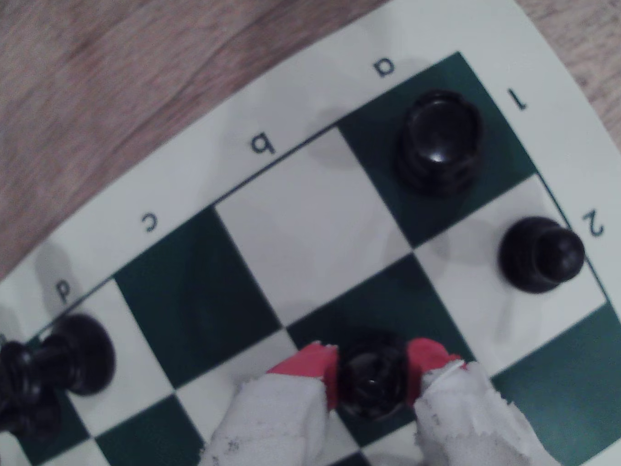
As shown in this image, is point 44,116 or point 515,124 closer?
point 515,124

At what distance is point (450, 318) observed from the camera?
13.6 centimetres

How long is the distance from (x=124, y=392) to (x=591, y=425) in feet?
0.435

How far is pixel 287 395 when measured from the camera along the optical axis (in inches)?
4.03

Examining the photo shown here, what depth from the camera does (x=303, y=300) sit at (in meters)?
0.143

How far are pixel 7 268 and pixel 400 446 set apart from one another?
138 mm

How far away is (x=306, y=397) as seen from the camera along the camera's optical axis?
0.336 feet

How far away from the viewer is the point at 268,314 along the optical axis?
5.70 inches

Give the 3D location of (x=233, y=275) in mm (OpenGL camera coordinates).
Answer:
(-20, -11, -147)

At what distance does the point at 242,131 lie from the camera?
0.148 meters

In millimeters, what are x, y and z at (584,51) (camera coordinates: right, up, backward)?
(73, 50, -131)

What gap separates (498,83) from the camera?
0.135 m

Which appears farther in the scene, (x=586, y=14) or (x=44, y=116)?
(x=44, y=116)

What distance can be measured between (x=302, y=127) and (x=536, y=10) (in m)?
0.073

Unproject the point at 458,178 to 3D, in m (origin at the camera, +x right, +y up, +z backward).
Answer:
(0.033, 0.013, -0.125)

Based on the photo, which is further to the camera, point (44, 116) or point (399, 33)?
point (44, 116)

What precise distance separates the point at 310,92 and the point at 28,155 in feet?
0.321

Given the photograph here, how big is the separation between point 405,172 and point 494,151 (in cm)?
2.5

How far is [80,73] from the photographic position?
0.528ft

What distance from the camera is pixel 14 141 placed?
0.166 m

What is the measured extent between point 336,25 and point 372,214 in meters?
0.053
